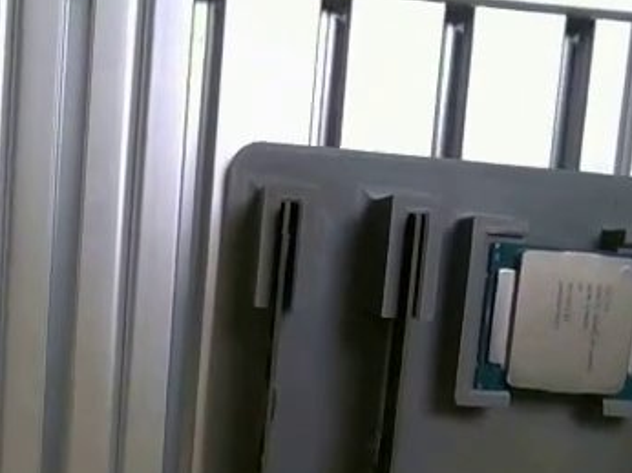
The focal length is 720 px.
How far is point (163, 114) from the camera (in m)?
0.230
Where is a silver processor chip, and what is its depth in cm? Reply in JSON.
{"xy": [578, 294], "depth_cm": 21.5}
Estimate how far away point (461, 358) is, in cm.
22.0
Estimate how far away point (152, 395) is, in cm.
23.7
